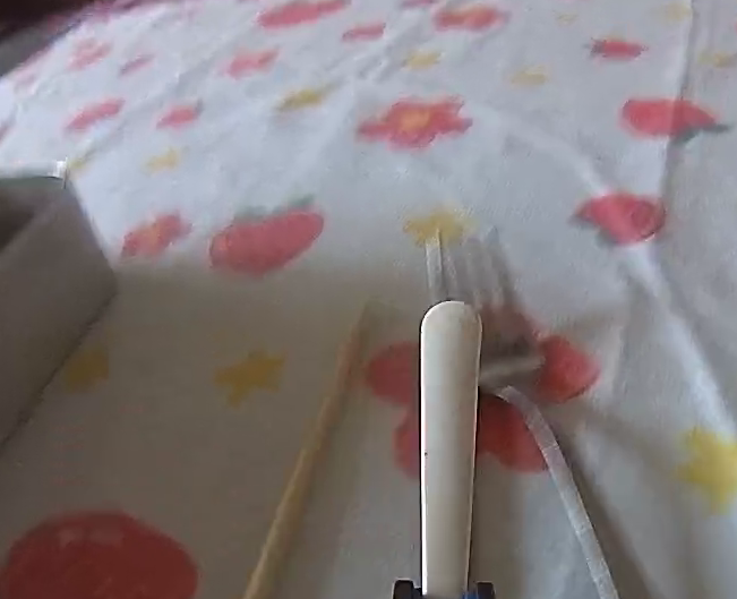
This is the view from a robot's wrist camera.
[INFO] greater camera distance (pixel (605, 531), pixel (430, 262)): pixel (430, 262)
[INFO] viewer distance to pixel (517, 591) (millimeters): 152
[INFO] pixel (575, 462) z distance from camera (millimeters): 177
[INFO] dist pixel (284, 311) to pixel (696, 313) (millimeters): 142
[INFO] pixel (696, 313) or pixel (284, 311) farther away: pixel (284, 311)
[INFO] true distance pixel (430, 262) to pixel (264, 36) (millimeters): 349
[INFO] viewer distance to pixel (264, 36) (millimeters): 523
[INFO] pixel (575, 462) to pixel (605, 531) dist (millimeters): 23
